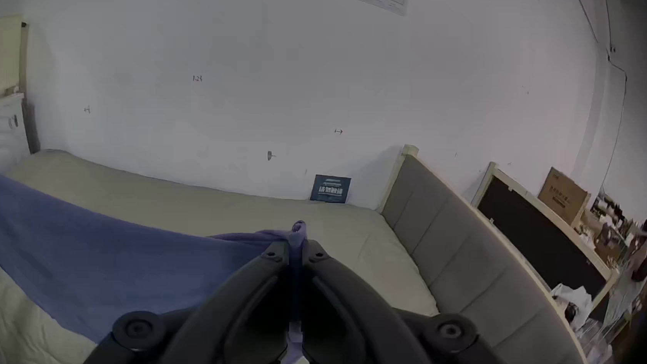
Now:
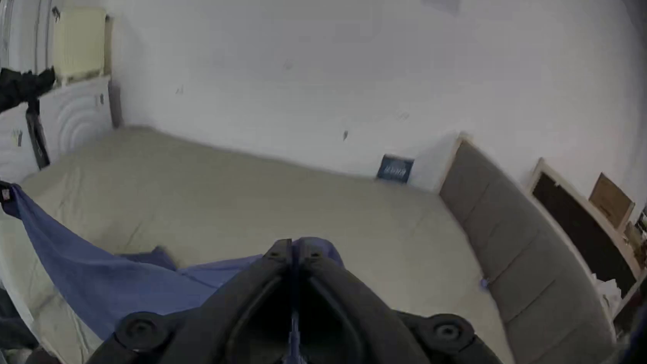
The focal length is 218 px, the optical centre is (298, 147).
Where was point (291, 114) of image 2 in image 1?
[205, 135]
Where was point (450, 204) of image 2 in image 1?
[392, 224]
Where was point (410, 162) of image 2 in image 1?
[347, 181]
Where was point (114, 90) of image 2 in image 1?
[28, 109]
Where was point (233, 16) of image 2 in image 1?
[139, 19]
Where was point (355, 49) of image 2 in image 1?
[277, 54]
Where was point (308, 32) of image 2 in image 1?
[222, 35]
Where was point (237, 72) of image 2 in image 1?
[142, 86]
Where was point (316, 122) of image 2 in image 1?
[234, 142]
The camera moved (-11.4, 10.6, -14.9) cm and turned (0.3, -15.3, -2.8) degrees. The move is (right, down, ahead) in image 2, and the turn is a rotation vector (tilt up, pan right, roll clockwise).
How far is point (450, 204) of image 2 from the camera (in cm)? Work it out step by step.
In image 1: (392, 224)
Lens distortion: too large to triangulate
Depth ≈ 84.7 cm
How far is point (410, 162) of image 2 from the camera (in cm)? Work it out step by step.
In image 1: (347, 181)
Lens distortion: too large to triangulate
Depth ≈ 107.8 cm
